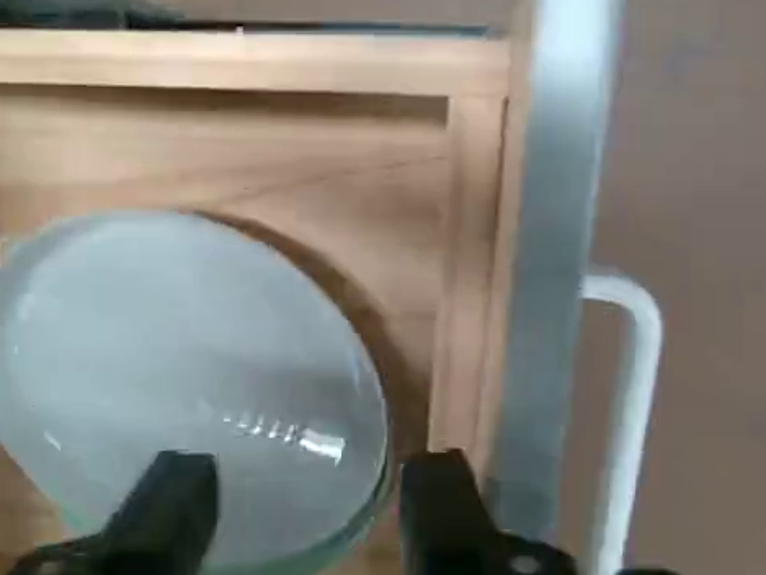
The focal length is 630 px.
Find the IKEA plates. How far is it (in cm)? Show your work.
Location: (177, 374)
Opposite edges: (50, 226), (321, 568)
Span in the image = √((321 − 50)² + (568 − 226)²) = 436 px
Real span ≈ 18.9 cm
Distance from the camera = focal length × real span / span in the image = 630 × 18.9 / 436 = 27.3 cm
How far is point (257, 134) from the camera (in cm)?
26.4
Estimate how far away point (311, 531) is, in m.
0.281
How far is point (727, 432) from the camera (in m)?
0.445
